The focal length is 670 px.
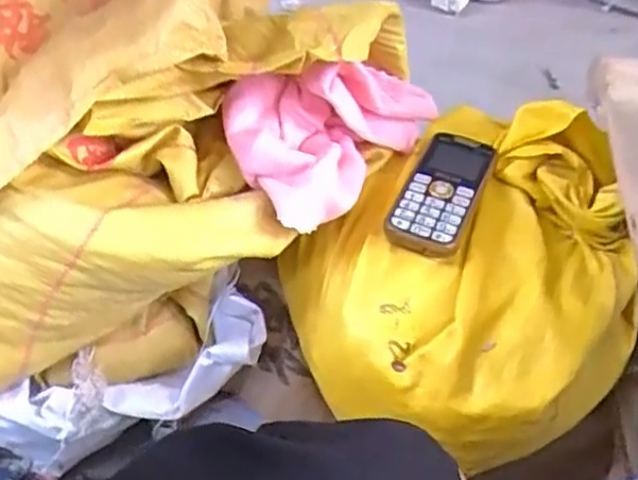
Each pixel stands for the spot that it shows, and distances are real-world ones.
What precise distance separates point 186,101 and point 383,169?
0.179 m

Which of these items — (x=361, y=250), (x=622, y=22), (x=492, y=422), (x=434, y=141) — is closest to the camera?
(x=492, y=422)

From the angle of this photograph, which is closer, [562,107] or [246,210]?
[246,210]

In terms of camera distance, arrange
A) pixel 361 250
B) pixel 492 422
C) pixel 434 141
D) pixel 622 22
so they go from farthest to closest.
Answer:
1. pixel 622 22
2. pixel 434 141
3. pixel 361 250
4. pixel 492 422

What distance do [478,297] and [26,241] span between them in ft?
1.096

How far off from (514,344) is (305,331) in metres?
0.156

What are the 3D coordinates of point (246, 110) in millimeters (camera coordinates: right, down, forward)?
(-57, -102, 529)

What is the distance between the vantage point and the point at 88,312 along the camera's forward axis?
509 mm

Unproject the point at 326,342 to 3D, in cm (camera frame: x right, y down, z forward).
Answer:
(0.6, 7.7, 50.2)

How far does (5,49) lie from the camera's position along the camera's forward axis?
54.6cm

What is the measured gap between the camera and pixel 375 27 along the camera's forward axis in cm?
55.6

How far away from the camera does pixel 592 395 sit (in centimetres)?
47.7

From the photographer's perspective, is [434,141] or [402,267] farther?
[434,141]

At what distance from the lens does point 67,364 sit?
1.862ft

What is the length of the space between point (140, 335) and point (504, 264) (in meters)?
0.313

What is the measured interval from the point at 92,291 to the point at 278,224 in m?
0.145

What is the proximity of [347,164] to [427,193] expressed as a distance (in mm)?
67

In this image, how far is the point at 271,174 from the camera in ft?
1.642

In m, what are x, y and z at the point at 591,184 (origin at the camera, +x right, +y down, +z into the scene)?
(0.235, -0.048, 0.577)

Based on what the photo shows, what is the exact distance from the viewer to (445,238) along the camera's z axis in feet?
1.667

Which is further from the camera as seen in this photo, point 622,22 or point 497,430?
point 622,22

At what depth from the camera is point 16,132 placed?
0.454m

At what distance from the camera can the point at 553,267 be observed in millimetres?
530
